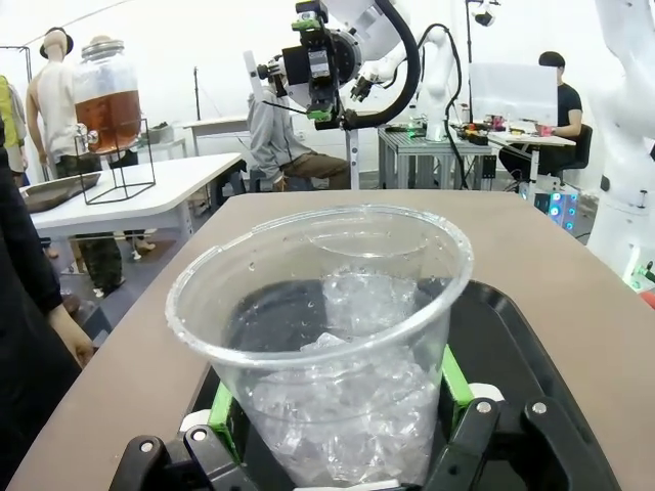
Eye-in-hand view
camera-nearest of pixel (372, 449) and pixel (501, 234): pixel (372, 449)
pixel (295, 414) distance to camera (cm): 9.1
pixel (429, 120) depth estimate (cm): 214.8
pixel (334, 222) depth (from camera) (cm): 15.3
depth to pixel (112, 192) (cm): 82.1
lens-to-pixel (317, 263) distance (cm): 15.6
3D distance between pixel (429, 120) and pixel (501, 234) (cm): 185.7
